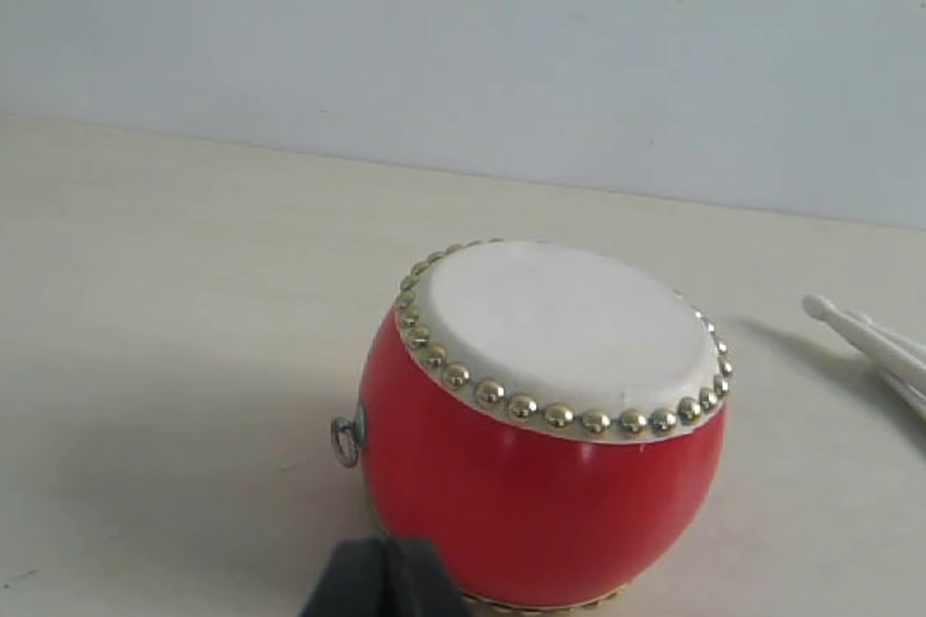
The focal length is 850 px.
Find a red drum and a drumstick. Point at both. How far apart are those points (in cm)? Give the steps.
Red drum: at (533, 431), depth ≈ 26.9 cm
Drumstick: at (900, 362), depth ≈ 48.1 cm
Offset across the image ≈ 24.6 cm
Depth offset = 48.1 - 26.9 = 21.2 cm
Straight-line distance = √(offset across the image² + depth offset²) = √(24.6² + 21.2²) = 32.5 cm
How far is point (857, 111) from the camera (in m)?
0.637
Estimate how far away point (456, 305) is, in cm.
30.1
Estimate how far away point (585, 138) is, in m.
0.652
